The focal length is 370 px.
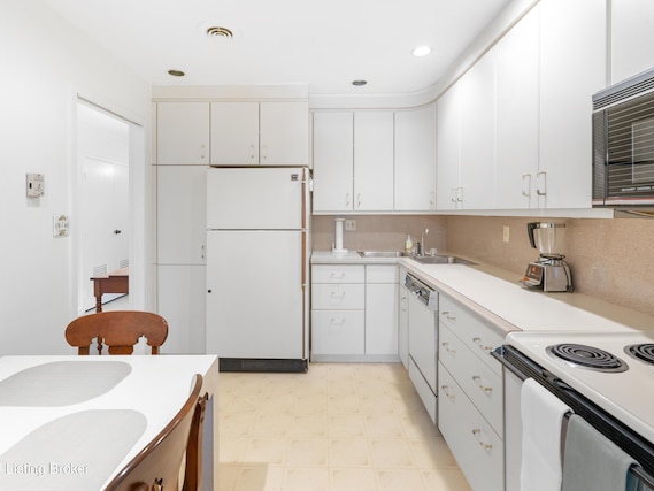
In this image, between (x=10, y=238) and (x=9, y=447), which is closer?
(x=9, y=447)

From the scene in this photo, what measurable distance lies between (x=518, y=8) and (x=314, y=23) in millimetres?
1067

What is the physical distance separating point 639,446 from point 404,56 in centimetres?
253

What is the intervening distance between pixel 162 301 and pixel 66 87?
5.78ft

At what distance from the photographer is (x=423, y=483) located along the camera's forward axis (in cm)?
182

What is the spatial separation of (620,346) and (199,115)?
3140mm

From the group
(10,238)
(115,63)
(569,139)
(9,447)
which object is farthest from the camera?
(115,63)

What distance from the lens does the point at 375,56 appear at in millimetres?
2603

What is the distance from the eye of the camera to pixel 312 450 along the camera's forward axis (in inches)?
82.1

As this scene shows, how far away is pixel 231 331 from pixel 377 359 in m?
1.28

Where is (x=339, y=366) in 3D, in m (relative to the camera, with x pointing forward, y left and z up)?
(3.22, -0.11, -1.04)

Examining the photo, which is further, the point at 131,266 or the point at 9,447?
the point at 131,266

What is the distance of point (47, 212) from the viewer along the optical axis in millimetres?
1963

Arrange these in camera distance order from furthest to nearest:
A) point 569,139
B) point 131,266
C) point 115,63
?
1. point 131,266
2. point 115,63
3. point 569,139

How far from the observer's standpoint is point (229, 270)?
301 cm

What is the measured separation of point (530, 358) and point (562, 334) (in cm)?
21

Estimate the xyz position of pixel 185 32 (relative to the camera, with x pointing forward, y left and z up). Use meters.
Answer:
(2.26, 0.86, 1.29)

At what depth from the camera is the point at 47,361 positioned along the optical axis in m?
1.40

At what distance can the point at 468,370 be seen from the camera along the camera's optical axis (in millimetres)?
1661

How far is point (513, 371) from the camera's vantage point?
1198 millimetres

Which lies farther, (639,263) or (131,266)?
(131,266)

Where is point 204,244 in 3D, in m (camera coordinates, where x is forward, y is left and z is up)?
(3.19, 1.05, 0.01)

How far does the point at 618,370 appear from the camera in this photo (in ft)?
3.20
